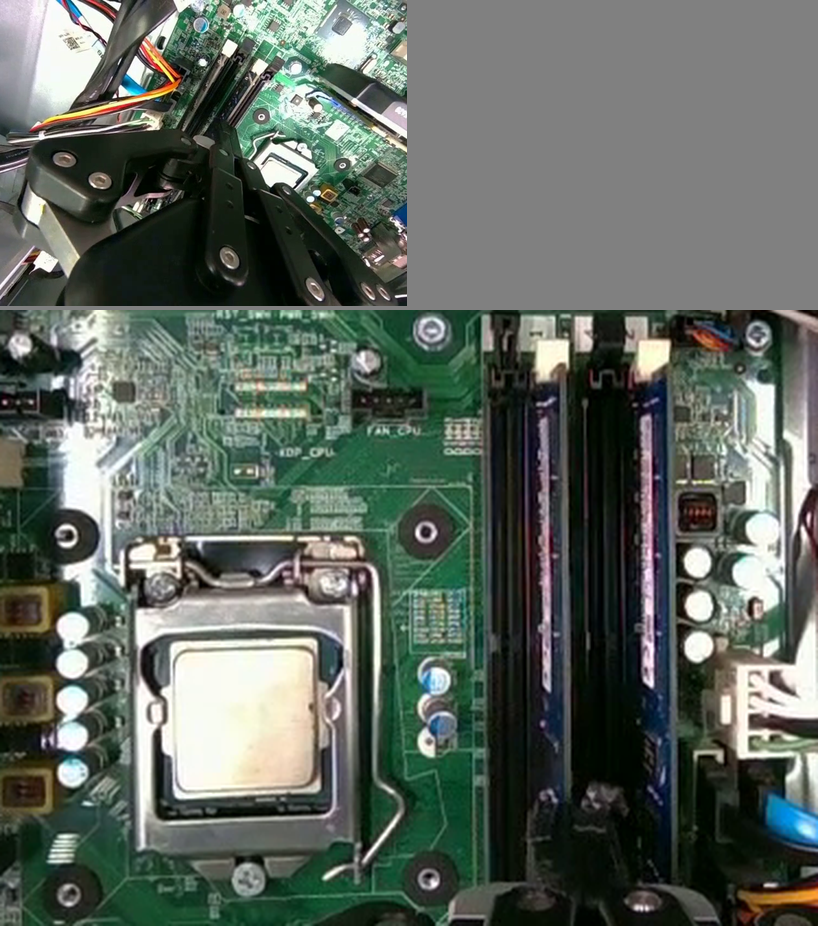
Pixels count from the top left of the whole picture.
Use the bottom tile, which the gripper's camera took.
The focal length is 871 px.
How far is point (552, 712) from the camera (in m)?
0.178
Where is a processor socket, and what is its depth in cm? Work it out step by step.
Position in the image: (246, 714)
Opposite edges: (237, 641), (242, 795)
Span in the image = √((242 − 237)² + (795 − 641)²) = 154 px
Real span ≈ 3.2 cm
Depth = focal length × real span / span in the image = 871 × 3.2 / 154 = 18.1 cm
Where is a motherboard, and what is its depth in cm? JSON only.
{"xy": [237, 427], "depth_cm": 18.6}
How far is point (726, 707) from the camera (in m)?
0.175
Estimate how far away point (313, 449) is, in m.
0.187
